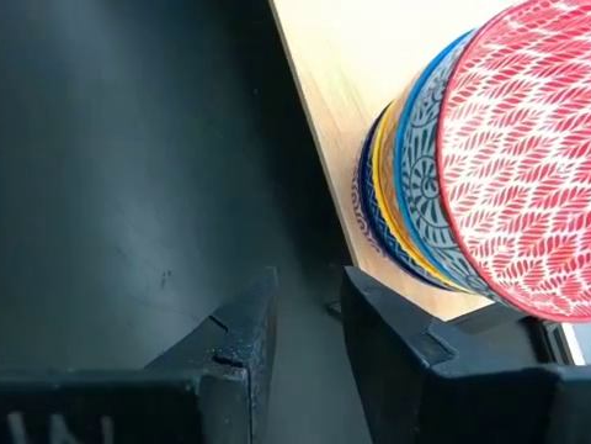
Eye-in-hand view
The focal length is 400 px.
1. Tell me the distance from the viewpoint to the spot at (522, 225). Give it in cm. Round it. Write numbers in words.
nineteen centimetres
2. Which is the closer of the two, the spot at (251, 329) or the spot at (95, 352)?
the spot at (251, 329)
3. Could you estimate how far the spot at (479, 102) is from the camera, in cm? Round it. Write numbers in words.
nineteen centimetres
4. What's the z-distance of the spot at (11, 236) from the camera, in cm? Round it. Write numbers in words.
thirty-six centimetres
